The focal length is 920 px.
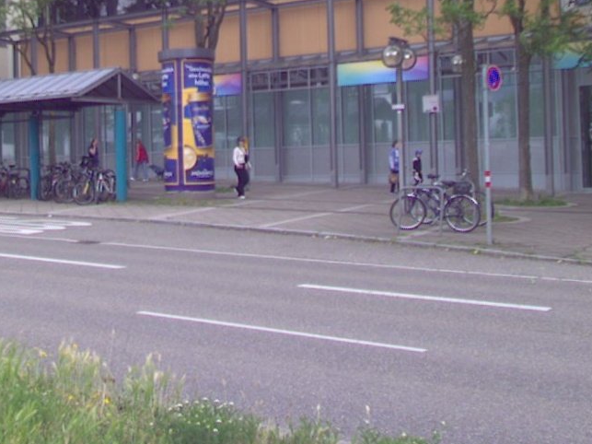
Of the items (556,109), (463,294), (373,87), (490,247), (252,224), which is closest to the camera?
(463,294)

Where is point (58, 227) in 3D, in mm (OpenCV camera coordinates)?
(-5389, 156, 20486)

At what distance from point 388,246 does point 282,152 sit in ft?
56.8

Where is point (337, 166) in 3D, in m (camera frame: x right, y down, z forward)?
(1.27, -1.75, 29.86)

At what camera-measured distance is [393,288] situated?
11686mm

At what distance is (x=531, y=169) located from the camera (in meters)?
24.6

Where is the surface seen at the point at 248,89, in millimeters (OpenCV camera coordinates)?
(-1722, -4599, 32687)

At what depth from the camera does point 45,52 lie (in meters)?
31.4

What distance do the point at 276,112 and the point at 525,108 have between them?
11.1 m

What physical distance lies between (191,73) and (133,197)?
5235 mm

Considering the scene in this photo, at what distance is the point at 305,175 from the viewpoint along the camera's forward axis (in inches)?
1312

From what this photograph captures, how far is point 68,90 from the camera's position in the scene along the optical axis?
80.1ft

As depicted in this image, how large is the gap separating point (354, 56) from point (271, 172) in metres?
5.46

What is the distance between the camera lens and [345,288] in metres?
11.4

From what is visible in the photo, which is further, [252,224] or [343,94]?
[343,94]

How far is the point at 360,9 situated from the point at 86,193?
12.2 metres

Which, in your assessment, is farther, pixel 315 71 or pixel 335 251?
pixel 315 71

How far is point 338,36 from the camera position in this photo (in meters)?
32.2

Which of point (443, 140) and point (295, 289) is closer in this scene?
point (295, 289)

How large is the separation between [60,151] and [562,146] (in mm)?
20891

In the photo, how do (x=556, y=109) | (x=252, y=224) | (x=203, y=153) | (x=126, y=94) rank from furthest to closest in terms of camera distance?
(x=556, y=109), (x=126, y=94), (x=203, y=153), (x=252, y=224)

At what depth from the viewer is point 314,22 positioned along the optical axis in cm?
3260

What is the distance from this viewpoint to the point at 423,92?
92.2 feet
